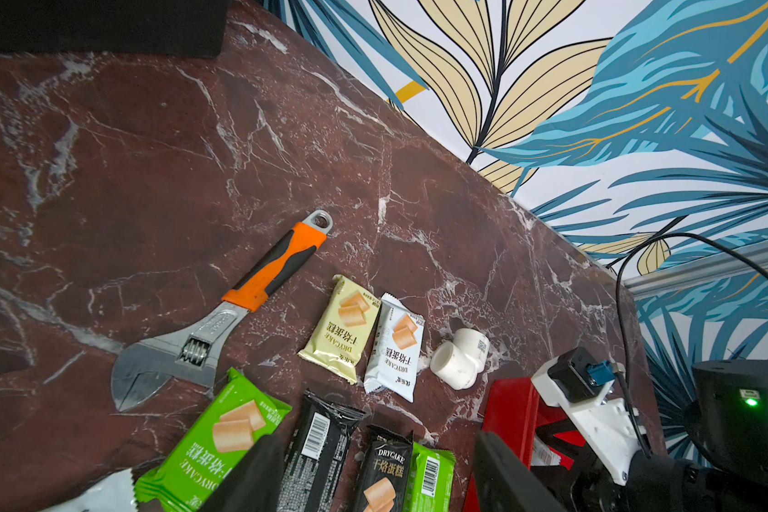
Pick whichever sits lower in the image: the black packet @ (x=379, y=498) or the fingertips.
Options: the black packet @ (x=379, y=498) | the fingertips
the black packet @ (x=379, y=498)
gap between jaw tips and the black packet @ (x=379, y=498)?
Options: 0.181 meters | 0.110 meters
0.181 meters
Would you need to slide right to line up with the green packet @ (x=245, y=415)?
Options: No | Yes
No
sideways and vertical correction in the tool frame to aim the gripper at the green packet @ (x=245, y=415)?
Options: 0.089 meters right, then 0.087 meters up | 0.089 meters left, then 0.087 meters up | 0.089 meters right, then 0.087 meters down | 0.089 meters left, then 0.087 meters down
0.089 meters left, then 0.087 meters down
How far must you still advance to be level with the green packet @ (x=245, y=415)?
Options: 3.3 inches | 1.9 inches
3.3 inches
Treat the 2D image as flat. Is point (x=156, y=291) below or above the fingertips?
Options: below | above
above
